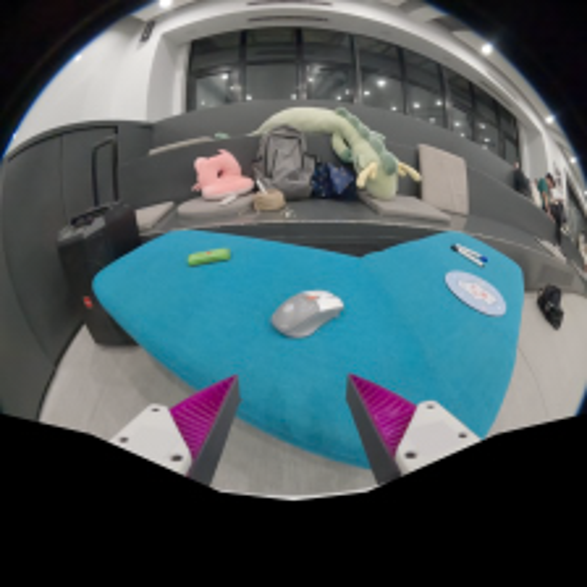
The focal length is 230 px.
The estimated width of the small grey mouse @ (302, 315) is 0.053m.
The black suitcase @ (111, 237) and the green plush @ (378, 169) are 1.220m apart.
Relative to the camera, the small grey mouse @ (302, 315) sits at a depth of 0.343m.
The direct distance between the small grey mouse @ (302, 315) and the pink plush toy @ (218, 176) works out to 1.169m.
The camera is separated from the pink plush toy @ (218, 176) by 1.160m.
